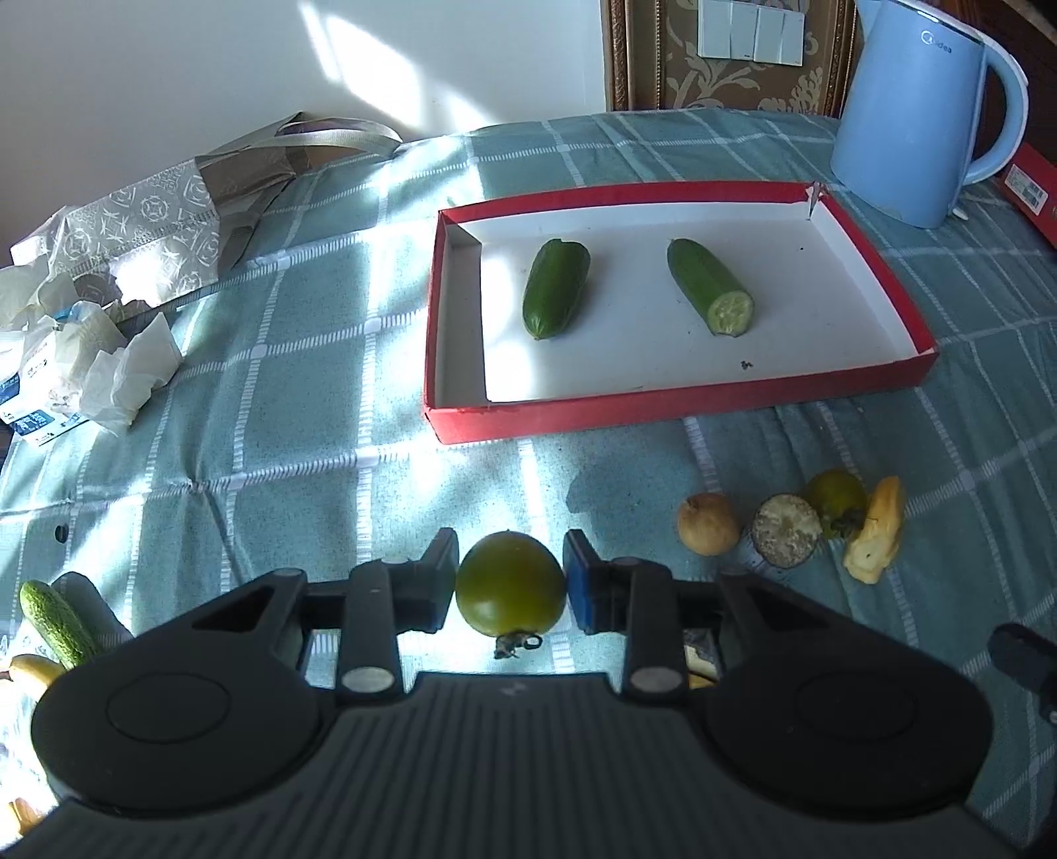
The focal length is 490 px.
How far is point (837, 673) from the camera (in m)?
0.05
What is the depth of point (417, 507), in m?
0.25
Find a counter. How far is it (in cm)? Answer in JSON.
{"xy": [298, 410], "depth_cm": 29.2}
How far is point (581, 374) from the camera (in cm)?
27.9
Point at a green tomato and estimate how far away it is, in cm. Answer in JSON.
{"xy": [510, 592], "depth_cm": 13.0}
